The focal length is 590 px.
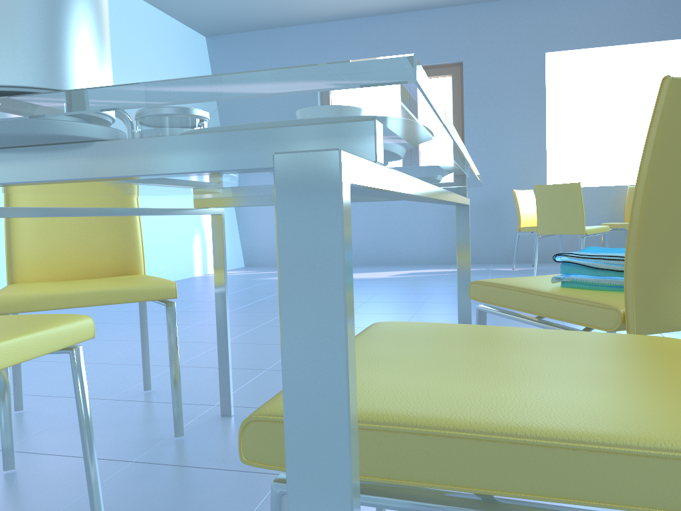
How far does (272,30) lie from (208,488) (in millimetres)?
5776

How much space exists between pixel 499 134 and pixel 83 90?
574 cm

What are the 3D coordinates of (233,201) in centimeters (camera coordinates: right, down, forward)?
(-26, -13, 143)

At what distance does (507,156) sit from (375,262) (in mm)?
1669

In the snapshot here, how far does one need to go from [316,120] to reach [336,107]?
0.13 ft

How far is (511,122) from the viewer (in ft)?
18.5

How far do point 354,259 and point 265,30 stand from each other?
8.49ft

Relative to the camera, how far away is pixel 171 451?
135cm

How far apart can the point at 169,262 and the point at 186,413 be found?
370cm

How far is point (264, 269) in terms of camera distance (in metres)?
6.09

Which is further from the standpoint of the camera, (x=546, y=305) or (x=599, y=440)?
(x=546, y=305)

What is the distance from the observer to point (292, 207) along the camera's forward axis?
264mm

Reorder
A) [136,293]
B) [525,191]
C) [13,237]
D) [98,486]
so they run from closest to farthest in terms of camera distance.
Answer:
[98,486]
[136,293]
[13,237]
[525,191]

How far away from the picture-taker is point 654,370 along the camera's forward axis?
0.54 metres

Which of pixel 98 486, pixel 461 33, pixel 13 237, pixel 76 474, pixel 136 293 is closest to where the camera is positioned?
pixel 98 486

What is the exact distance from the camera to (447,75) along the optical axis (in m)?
5.82

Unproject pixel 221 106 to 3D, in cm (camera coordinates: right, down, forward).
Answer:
(-6, -7, 28)

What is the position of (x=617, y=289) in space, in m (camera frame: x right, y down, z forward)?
(0.48, 0.06, 1.02)

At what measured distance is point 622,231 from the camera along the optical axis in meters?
5.46

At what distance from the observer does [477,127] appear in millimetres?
5722

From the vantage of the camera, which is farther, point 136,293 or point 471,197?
point 471,197

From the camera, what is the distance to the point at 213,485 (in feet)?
3.83
